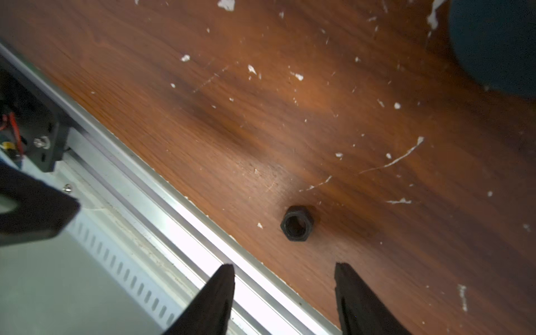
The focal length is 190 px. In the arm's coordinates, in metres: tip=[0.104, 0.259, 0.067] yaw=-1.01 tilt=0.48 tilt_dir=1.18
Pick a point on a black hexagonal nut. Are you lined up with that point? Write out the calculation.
Black hexagonal nut: at (296, 224)
Spot straight below the gripper: (301, 242)
Error right in the image: about -0.004 m
Error up in the image: about 0.010 m
Image right, in the arm's axes = (cos(yaw), sin(yaw)) = (cos(-1.01), sin(-1.01)) = (0.532, -0.847)
Image up, in the arm's axes = (-sin(yaw), cos(yaw)) = (0.847, 0.532)
Move = error right * image right + error up * image up = -0.004 * (0.532, -0.847) + 0.010 * (0.847, 0.532) = (0.006, 0.009) m
New position = tip + move = (0.104, 0.259) + (0.006, 0.009) = (0.110, 0.268) m
Distance to move = sqrt(0.006^2 + 0.009^2) = 0.011 m
Lined up (within 0.02 m)? 0.011 < 0.02, so yes
